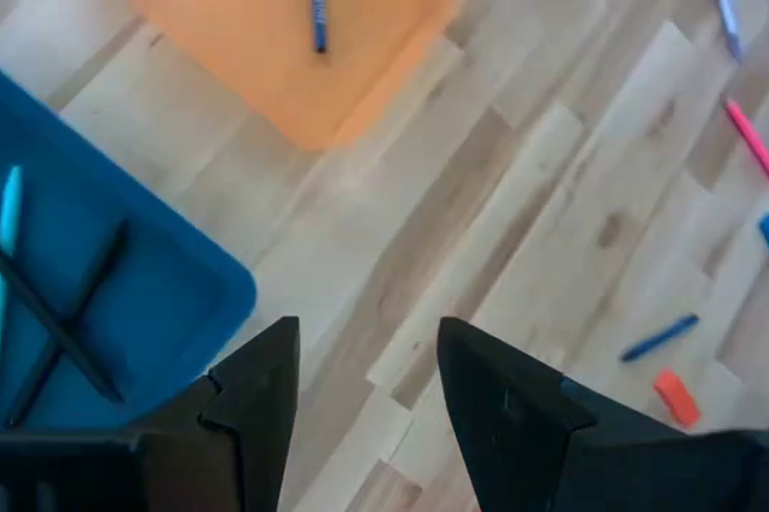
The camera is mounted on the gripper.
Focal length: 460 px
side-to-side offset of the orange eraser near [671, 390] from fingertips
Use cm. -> From here, 28 cm right.
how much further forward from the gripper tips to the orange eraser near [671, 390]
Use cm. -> Close to 24 cm.
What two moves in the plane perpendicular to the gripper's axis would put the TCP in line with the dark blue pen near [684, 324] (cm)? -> The gripper should go 30 cm right and 14 cm down.
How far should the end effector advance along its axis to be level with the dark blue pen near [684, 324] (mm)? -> That'd be 268 mm.
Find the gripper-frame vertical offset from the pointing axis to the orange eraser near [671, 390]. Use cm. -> Move 19 cm down.
